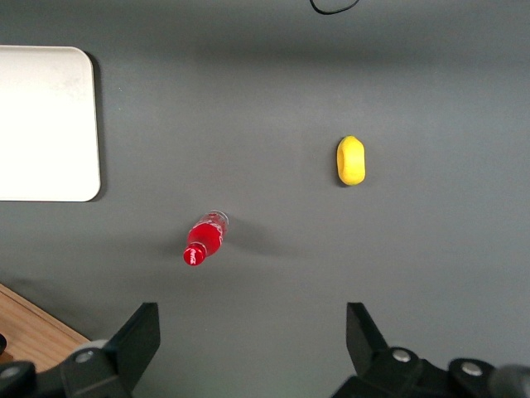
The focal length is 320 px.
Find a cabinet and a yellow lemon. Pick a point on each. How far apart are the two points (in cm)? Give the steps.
Cabinet: pixel (33, 332), depth ≈ 57.4 cm
Yellow lemon: pixel (349, 159), depth ≈ 53.8 cm
Gap across the image ≈ 64.2 cm
Depth gap = 57.4 − 53.8 = 3.6 cm
Distance = √(gap across the image² + depth gap²) = √(64.2² + 3.6²) = 64.3 cm
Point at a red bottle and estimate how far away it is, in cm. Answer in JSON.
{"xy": [204, 238], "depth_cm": 45.8}
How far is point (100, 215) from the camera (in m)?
0.60
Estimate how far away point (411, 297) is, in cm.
63.2
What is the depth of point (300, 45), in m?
0.56
